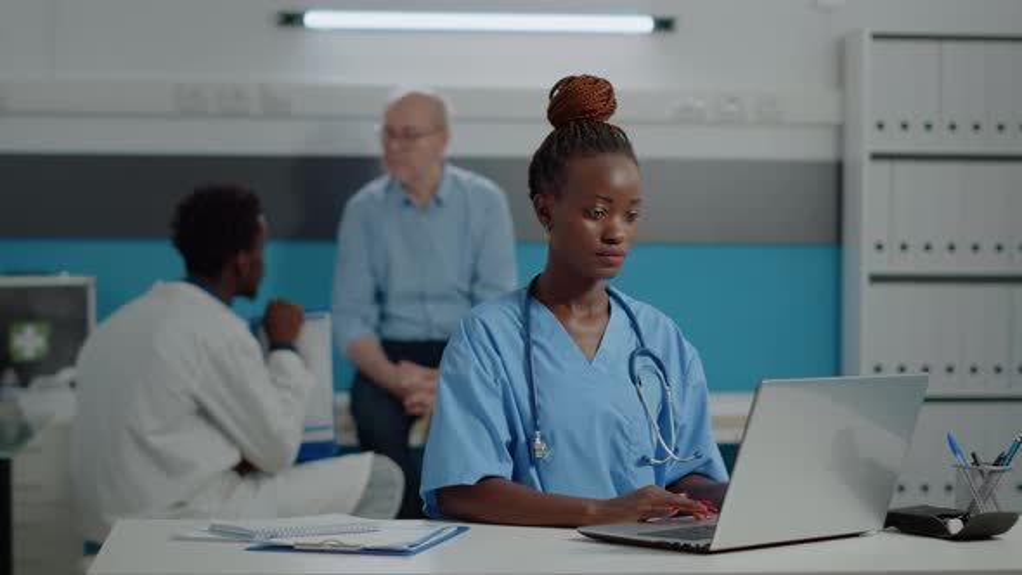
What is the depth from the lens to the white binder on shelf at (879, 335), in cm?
457.4
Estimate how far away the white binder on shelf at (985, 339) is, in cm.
458.2
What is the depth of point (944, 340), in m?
4.570
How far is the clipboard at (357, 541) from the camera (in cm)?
168.0
